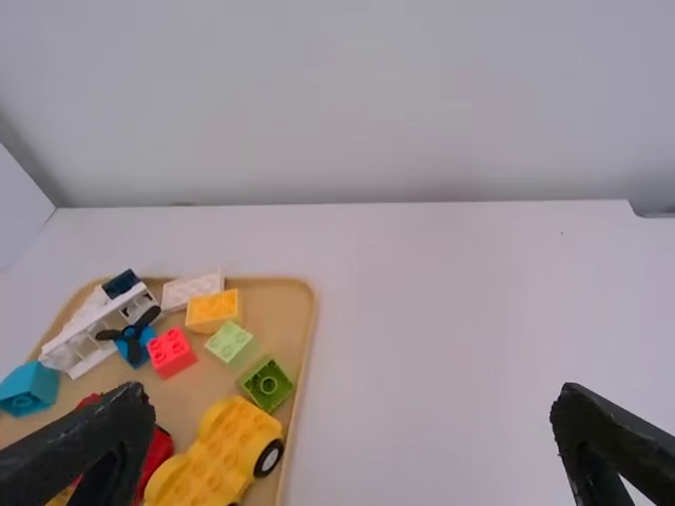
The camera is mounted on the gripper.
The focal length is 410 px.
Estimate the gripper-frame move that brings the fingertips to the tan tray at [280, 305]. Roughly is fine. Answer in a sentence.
The gripper should go 7 cm to the left, 15 cm down and 27 cm forward.
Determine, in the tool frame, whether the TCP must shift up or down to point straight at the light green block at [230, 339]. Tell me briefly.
You'd move down.
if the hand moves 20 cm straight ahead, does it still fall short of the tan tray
Yep.
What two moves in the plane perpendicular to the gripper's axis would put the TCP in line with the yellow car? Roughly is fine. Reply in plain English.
Needs 8 cm to the left and 18 cm down to point at the yellow car.
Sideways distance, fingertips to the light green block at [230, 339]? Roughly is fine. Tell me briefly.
10 cm to the left or so.
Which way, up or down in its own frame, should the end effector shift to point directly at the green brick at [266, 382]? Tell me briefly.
Go down.
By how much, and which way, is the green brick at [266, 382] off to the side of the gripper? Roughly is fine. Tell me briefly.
I'd say 7 cm to the left.
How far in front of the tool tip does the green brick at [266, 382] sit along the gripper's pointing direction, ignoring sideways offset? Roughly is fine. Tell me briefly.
19 cm or so.
